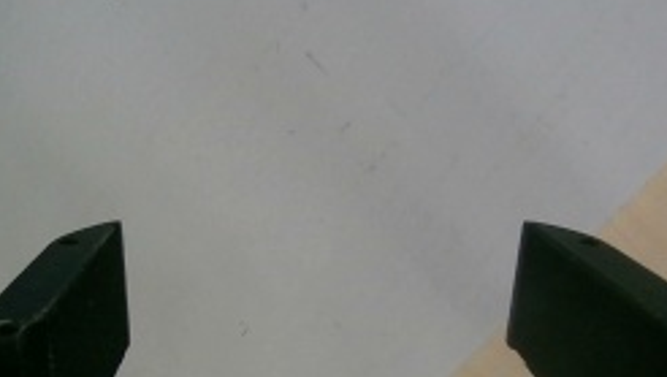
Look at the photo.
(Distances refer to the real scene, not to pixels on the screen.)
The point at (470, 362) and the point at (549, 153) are 131 mm apart.
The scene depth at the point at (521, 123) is 346 mm.
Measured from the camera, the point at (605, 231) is 367 mm away.
